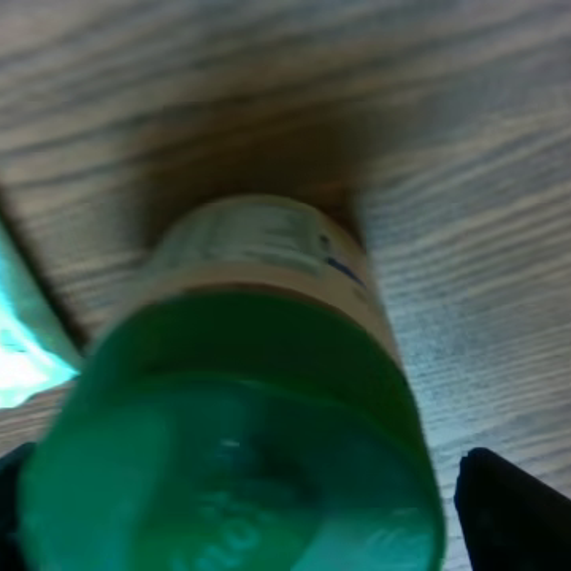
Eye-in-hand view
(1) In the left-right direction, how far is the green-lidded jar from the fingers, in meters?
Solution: left: 0.004 meters
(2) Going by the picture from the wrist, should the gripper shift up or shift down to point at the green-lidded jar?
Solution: up
